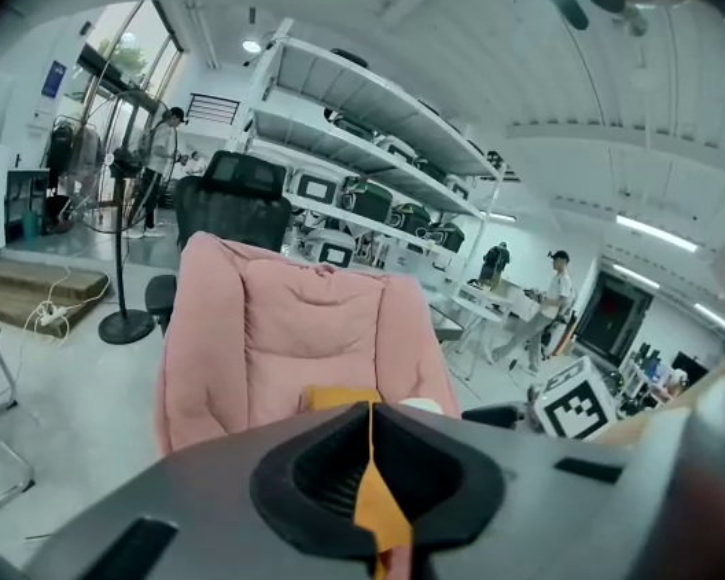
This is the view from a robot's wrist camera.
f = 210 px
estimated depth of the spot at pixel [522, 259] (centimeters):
422
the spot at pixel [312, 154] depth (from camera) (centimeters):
153
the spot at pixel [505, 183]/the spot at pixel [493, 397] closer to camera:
spot at pixel [493, 397]
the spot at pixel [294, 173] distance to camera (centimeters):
121
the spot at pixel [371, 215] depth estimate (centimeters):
142
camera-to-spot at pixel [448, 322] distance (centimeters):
106
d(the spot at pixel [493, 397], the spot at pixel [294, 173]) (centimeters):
244
